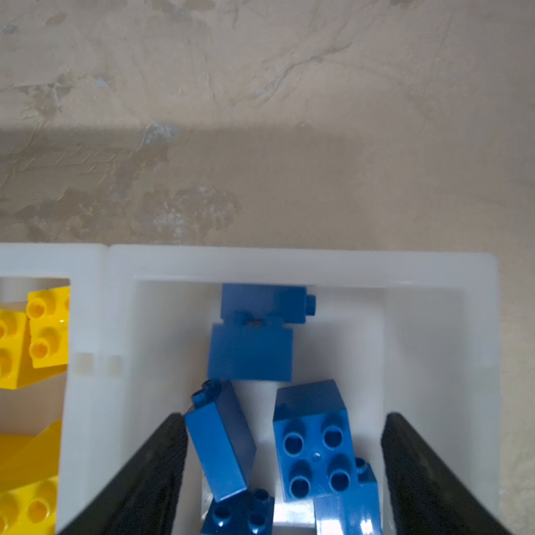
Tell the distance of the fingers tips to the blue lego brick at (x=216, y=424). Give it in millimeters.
51mm

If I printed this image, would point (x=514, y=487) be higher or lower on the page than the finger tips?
lower

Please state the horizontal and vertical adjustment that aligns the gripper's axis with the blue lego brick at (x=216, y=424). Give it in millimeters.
29mm to the left and 32mm down

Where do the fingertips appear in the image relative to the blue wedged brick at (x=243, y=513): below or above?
above

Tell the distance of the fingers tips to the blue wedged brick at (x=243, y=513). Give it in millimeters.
80mm

